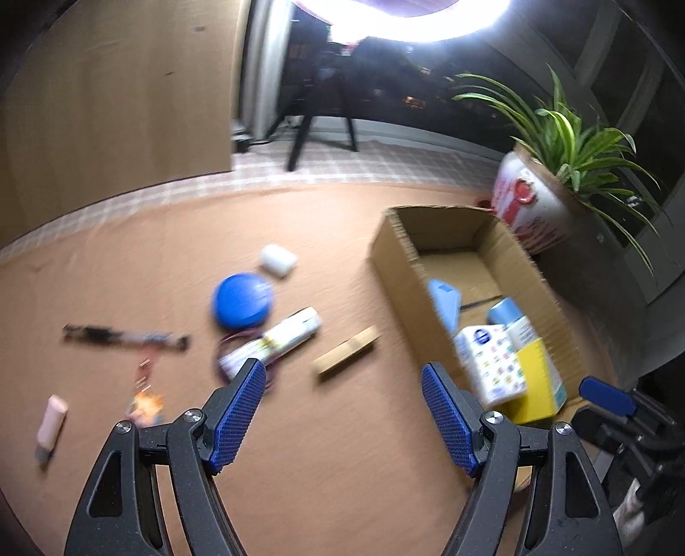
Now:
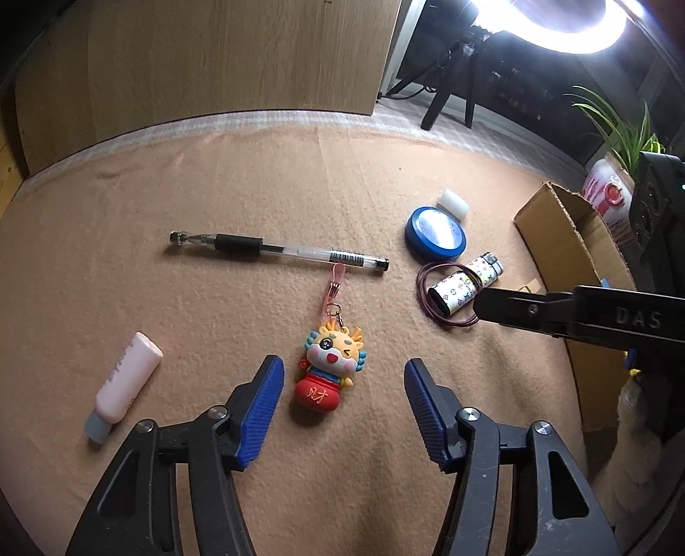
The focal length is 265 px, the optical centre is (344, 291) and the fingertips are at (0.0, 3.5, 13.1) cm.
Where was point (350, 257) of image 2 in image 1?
[156, 339]
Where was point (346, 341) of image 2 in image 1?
[144, 406]
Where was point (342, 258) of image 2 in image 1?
[155, 340]
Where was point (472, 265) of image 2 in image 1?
[274, 329]
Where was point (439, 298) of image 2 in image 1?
[226, 367]
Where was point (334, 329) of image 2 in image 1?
[141, 396]
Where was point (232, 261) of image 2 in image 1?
[99, 344]
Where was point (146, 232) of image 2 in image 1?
[55, 321]
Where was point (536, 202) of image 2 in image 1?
[382, 234]
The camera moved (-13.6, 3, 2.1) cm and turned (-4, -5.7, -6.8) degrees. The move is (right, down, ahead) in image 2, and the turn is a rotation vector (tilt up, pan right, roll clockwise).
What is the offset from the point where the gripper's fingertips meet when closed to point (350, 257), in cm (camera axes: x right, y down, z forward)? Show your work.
In image 1: (156, 339)
Lens distortion: too large to triangulate
Depth by eye ≈ 16.5 cm
Right of the camera = (x - centre x) × depth / focal length = (350 - 344) × 16.5 / 265 = 0.4 cm
Down from the camera = (y - centre y) × depth / focal length = (257 - 291) × 16.5 / 265 = -2.1 cm
From the fingertips = (right, down, depth) - fingertips = (0.4, -2.1, 16.5) - (0.0, 3.5, 13.1) = (0.4, -5.6, 3.4) cm
If I closed now, would that point be between the fingertips? no
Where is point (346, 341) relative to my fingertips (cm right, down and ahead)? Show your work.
In image 1: (144, 406)
Lens distortion: too large to triangulate
Depth by eye ≈ 13.1 cm
Right of the camera = (x - centre x) × depth / focal length = (346 - 344) × 13.1 / 265 = 0.1 cm
Down from the camera = (y - centre y) × depth / focal length = (341 - 291) × 13.1 / 265 = 2.5 cm
From the fingertips = (right, down, depth) - fingertips = (0.1, 2.5, 13.1) - (0.0, 3.5, 13.1) = (0.1, -1.0, 0.0) cm
If I closed now, would that point be between the fingertips? yes
